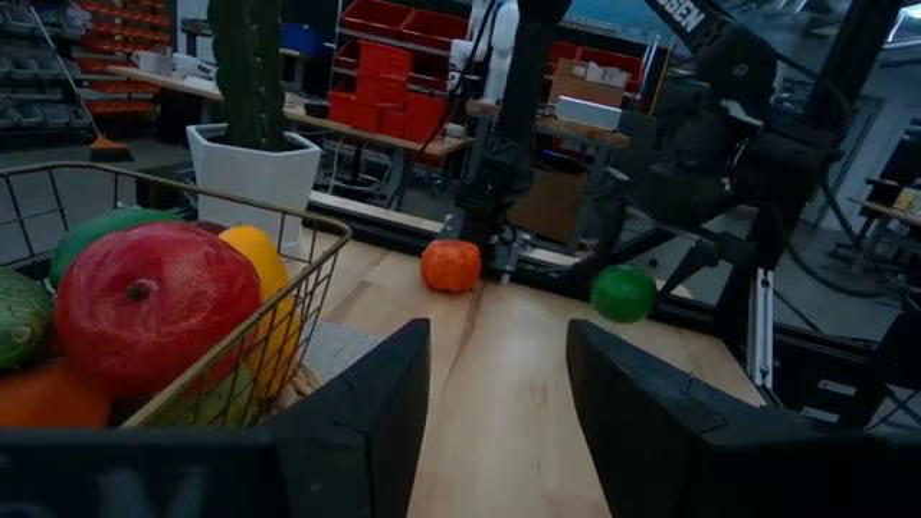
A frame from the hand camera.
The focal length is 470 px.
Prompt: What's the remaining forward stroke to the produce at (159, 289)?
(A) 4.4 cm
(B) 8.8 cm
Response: B

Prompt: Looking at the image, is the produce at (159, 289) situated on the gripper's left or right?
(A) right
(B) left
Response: B

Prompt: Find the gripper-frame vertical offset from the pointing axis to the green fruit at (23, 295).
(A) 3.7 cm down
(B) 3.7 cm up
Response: A

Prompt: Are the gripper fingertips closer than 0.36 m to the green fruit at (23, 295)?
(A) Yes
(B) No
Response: A

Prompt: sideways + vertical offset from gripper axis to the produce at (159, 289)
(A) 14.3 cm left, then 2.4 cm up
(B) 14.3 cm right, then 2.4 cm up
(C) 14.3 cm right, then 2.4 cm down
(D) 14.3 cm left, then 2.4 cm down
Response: D

